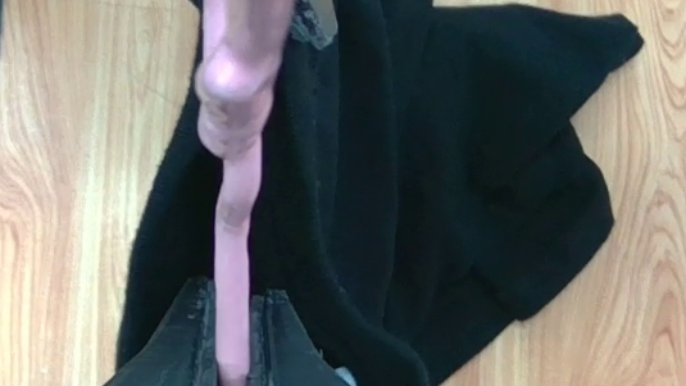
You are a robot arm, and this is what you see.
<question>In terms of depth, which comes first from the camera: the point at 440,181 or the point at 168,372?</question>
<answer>point at 168,372</answer>
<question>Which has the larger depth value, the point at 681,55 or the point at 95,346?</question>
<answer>point at 681,55</answer>
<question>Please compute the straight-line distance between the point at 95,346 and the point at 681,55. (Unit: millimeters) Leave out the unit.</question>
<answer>368</answer>
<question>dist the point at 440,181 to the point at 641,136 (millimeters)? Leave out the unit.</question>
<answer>140</answer>
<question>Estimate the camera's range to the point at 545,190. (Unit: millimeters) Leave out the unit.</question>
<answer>437</answer>
